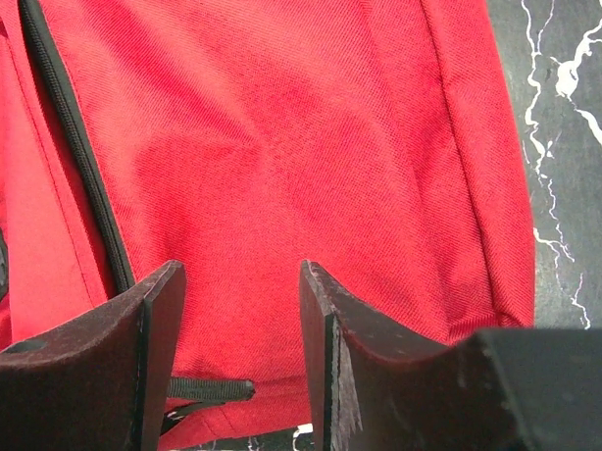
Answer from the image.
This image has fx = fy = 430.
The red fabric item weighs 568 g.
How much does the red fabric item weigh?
568 g
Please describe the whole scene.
A red fabric item with black zips lies on a dark surface and fills most of the view. Two black gripper fingers reach in from the bottom of the picture, with a gap between them.
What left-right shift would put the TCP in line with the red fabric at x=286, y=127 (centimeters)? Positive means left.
-2.1
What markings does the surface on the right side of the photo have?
It has jagged white veins, like marble.
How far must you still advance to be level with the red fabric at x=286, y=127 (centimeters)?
7.8
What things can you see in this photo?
A piece of red fabric with black zips, a dark surface with white veins, and two black gripper fingers.
